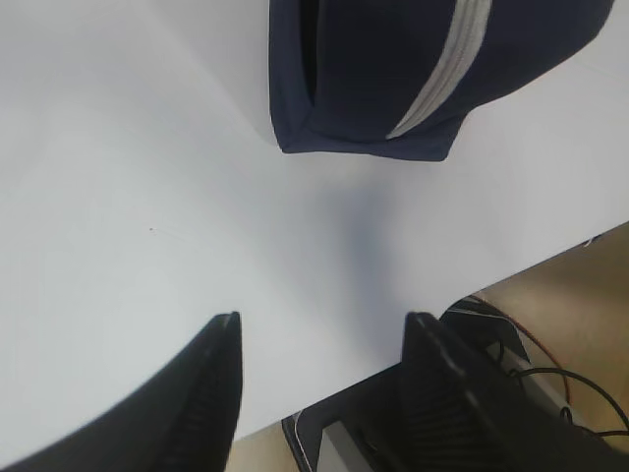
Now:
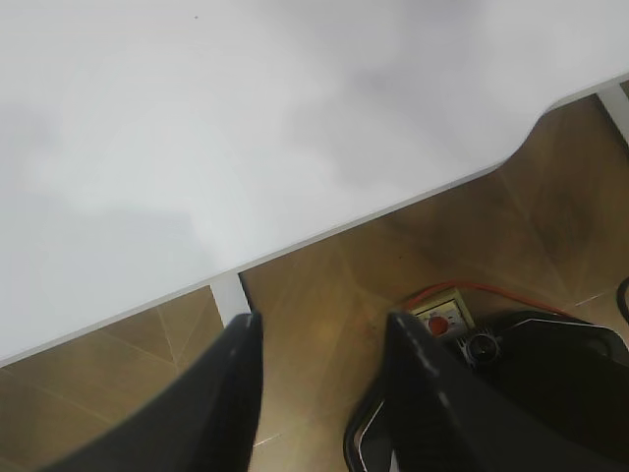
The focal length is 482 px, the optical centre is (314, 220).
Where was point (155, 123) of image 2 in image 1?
[116, 332]
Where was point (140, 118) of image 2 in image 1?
[101, 328]
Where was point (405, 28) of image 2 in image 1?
[335, 233]
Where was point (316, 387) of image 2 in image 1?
hidden
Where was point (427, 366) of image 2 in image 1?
on the gripper
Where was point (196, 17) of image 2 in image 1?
[146, 223]
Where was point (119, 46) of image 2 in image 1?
[74, 256]
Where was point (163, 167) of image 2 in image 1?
[127, 373]
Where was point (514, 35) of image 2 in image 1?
[425, 241]
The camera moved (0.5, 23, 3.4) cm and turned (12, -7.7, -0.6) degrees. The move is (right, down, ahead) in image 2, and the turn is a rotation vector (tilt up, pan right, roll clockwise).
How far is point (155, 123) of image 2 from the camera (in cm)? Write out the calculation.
Same point in image 1: (116, 332)
Lens distortion: small
Without the rotation = (116, 332) rotated by (-12, 7.7, 0.6) degrees = (175, 436)
Shift in y = 436 − 123 = 313 px
Pixels from centre = 436 − 220 = 216 px
Depth = (focal length × move down − pixels from centre × move ahead) / shift = (482 × 23 − 216 × 3.4) / 313 = (11086 − 734.4) / 313 = 10351.6 / 313 = 33.1 cm
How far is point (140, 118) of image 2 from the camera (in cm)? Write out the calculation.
Same point in image 1: (101, 328)
Lens distortion: small
Without the rotation = (101, 328) rotated by (-12, 7.7, 0.6) degrees = (161, 430)
Shift in y = 430 − 118 = 312 px
Pixels from centre = 430 − 220 = 210 px
Depth = (focal length × move down − pixels from centre × move ahead) / shift = (482 × 23 − 210 × 3.4) / 312 = (11086 − 714) / 312 = 10372 / 312 = 33.2 cm
